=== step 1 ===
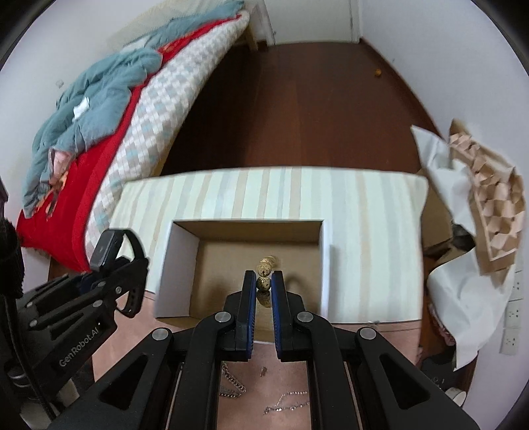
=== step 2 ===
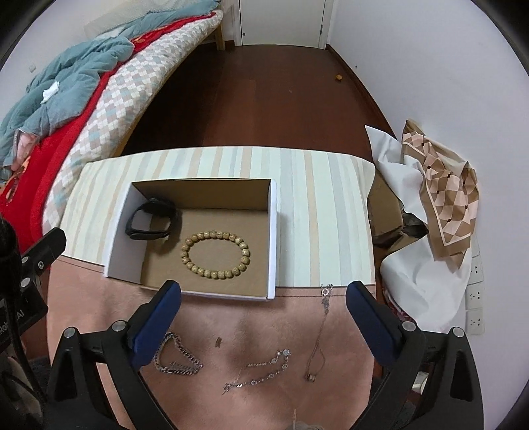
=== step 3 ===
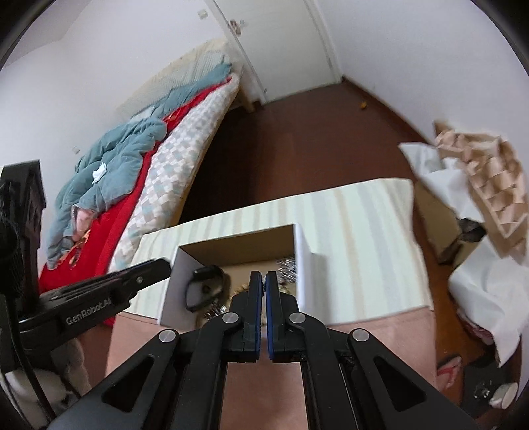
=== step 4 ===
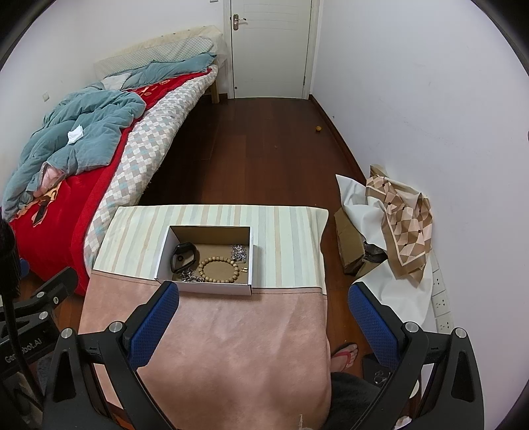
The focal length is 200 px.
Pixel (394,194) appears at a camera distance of 76.6 cm.
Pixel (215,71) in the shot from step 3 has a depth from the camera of 142.1 cm.
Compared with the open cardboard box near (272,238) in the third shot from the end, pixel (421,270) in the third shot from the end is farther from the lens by 31.6 cm.
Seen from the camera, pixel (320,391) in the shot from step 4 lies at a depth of 27.6 cm.
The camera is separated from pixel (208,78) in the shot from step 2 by 116.7 cm.
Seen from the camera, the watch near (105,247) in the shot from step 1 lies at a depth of 11.8 cm.
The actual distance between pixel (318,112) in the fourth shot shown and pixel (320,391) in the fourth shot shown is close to 222.8 cm.
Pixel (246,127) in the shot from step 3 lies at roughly 170.5 cm from the camera.
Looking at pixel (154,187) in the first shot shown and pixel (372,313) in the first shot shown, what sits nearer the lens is pixel (372,313) in the first shot shown.
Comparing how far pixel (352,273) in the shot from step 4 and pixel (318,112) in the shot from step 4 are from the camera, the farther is pixel (318,112) in the shot from step 4.
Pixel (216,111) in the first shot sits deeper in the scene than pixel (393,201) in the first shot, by 86.4 cm.
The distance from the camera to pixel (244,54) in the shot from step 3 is 151.0 cm.
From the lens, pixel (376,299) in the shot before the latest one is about 20.1 cm away.
